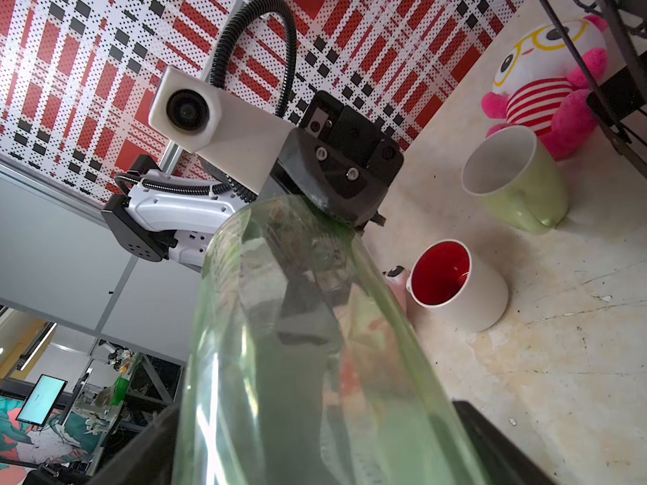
Q: At what distance from the camera does point 499,296 appear? In centimeters, please. Just the number.
A: 36.6
Q: What's the depth to point 100,63? In centimeters, please. Just the number.
A: 61.3
Q: Please estimate how far point 546,128 lies from point 48,97. In centimeters, please. Just the number.
A: 87.1
Q: I want to know how far point 644,474 is from point 454,252. In centimeters, please. Just the number.
A: 22.8
